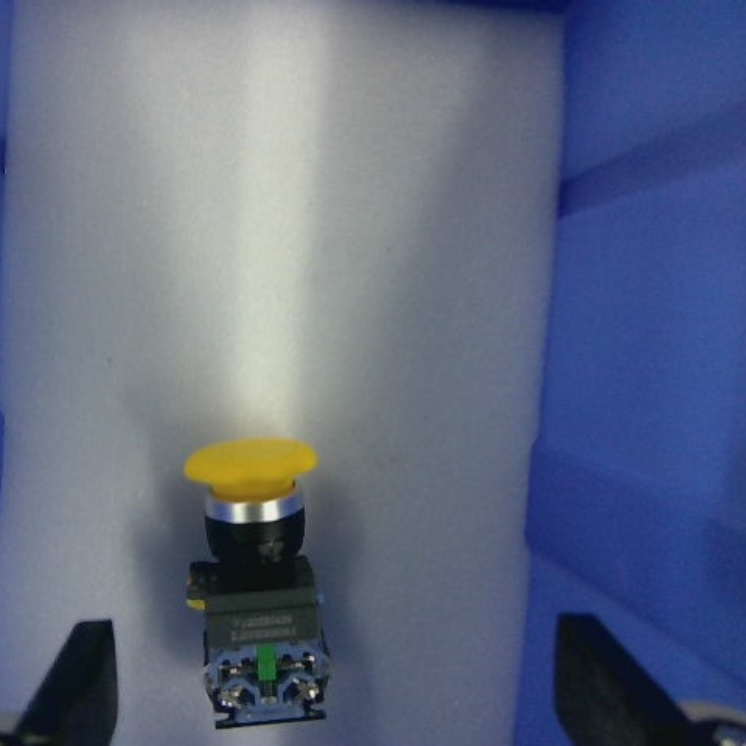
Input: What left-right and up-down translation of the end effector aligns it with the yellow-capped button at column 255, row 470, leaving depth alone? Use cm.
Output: Left 1.8 cm, then up 2.5 cm
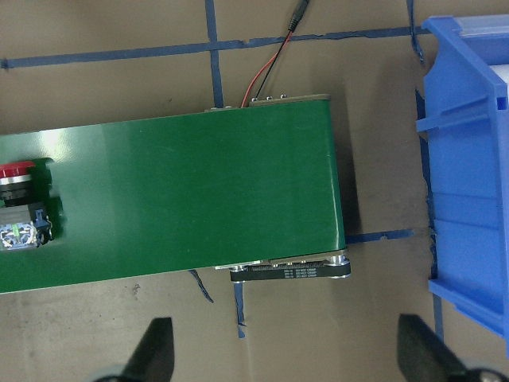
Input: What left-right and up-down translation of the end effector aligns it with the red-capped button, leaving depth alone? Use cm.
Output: Left 22.9 cm, then up 5.8 cm
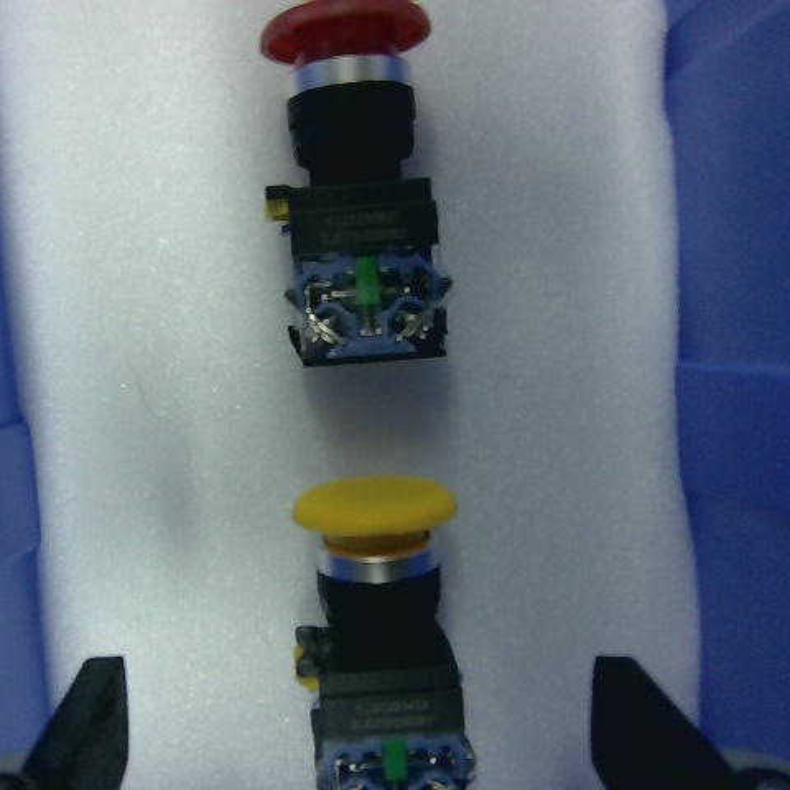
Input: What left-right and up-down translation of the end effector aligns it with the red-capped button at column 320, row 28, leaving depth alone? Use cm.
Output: Left 1.0 cm, then up 13.5 cm
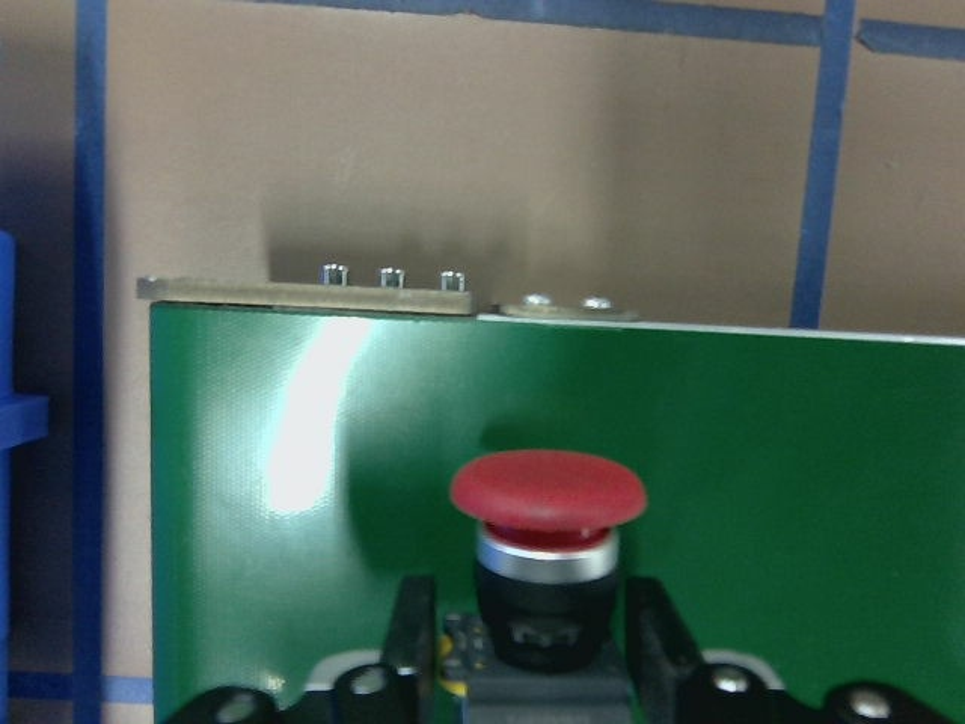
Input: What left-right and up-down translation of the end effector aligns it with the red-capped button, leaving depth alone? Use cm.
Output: Left 0.6 cm, then up 3.5 cm
